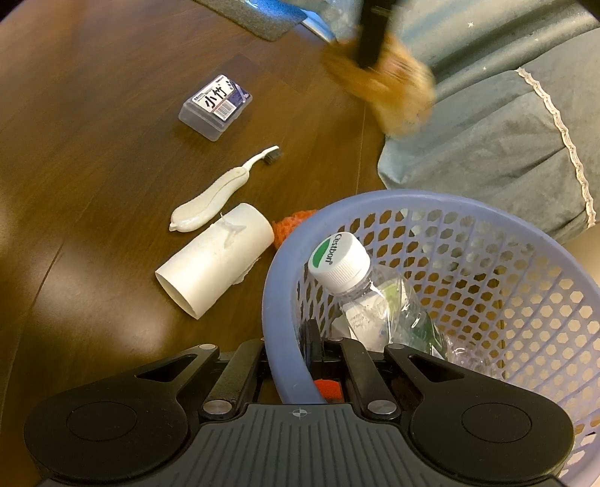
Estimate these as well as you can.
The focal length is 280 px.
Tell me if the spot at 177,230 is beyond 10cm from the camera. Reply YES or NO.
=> YES
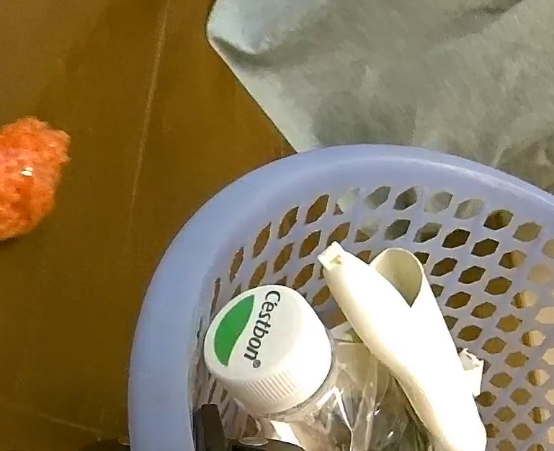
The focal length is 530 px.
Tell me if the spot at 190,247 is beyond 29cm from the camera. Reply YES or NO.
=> NO
